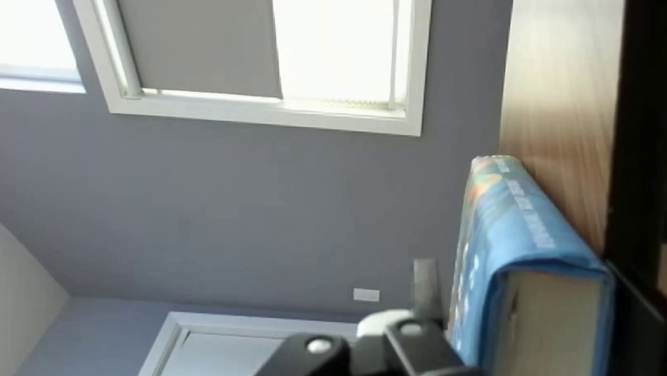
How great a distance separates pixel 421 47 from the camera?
6.569 feet

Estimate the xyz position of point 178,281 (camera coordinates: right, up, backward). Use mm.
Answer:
(-724, -444, -2931)

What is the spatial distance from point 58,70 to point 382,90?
45.58 inches

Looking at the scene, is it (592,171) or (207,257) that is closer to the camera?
(592,171)

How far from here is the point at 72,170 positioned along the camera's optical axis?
8.419 ft

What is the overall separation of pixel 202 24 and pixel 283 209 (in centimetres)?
79.9

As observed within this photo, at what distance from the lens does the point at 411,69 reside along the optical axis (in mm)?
2057

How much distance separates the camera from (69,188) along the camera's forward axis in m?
2.627

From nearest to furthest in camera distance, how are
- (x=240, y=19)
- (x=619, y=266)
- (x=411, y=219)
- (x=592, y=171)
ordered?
1. (x=619, y=266)
2. (x=592, y=171)
3. (x=240, y=19)
4. (x=411, y=219)

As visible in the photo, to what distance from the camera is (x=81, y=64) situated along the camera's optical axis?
2242 mm

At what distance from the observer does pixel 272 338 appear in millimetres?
2774

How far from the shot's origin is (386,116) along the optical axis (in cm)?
219.4

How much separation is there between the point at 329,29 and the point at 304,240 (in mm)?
967

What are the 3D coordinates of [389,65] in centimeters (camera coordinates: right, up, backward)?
(19.9, 42.7, -213.2)

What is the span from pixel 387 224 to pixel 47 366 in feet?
5.233

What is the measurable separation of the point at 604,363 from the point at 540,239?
0.120ft

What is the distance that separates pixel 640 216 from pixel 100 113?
2412mm

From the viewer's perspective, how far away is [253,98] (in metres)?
2.279

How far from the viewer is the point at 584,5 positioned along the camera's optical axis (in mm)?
217

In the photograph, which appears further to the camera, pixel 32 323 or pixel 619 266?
pixel 32 323

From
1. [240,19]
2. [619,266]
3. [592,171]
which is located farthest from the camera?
[240,19]

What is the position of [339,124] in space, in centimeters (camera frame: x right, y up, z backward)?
(2.5, 23.2, -222.9)

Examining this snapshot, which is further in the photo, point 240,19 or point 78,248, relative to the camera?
point 78,248
